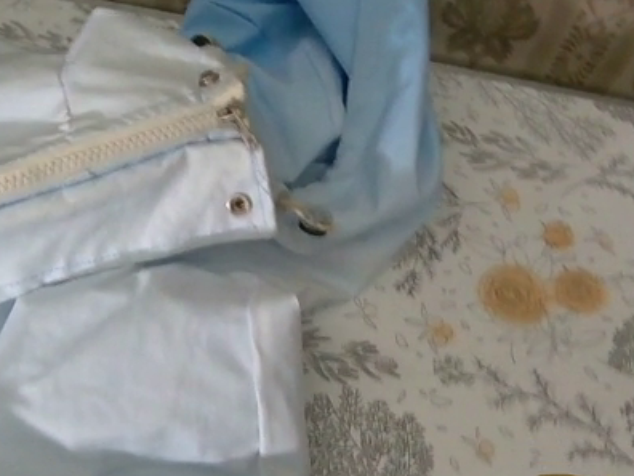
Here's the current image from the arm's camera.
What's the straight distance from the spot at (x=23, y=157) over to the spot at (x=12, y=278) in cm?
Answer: 5.7 cm.
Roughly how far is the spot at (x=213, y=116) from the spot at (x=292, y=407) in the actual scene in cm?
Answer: 13.2 cm.
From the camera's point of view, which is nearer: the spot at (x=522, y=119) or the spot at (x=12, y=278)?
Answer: The spot at (x=12, y=278).
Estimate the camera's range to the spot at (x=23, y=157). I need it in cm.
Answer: 27.4 cm.
